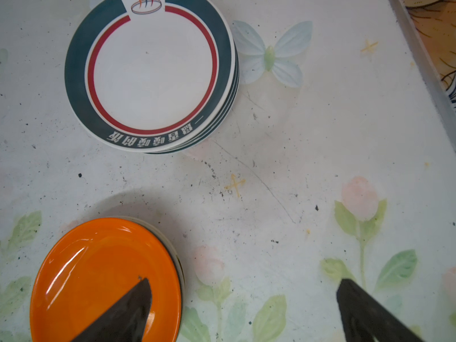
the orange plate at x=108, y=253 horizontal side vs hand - Left
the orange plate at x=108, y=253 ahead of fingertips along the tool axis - 9.1 cm
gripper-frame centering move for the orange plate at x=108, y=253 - 14.4 cm left, 7.0 cm down
